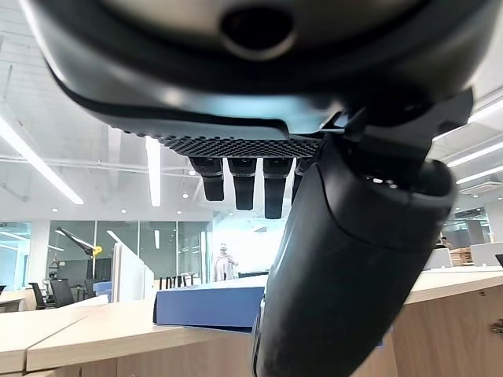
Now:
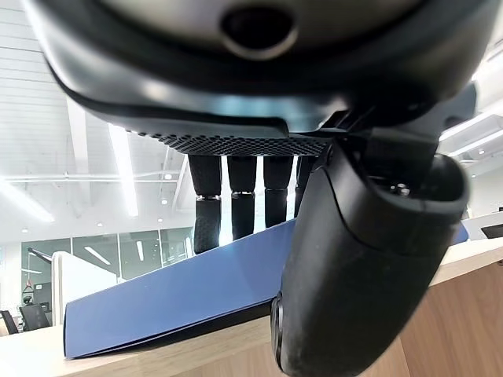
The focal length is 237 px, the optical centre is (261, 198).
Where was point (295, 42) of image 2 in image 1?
on the gripper
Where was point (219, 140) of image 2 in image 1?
on the gripper
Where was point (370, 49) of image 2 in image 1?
on the gripper
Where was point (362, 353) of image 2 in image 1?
on the gripper
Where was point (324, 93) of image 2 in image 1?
on the gripper
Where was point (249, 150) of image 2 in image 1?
on the gripper
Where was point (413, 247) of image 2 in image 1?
on the gripper
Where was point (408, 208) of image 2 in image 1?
on the gripper
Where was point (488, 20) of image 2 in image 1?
on the gripper
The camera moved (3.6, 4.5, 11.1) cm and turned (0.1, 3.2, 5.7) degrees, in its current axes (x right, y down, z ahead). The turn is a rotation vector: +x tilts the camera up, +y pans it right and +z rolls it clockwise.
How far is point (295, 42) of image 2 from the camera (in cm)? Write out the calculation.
In image 1: it moves with the camera, so can't triangulate
Estimated depth ≈ 4.3 cm
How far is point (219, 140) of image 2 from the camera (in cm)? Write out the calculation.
In image 1: it moves with the camera, so can't triangulate
Estimated depth ≈ 8.2 cm
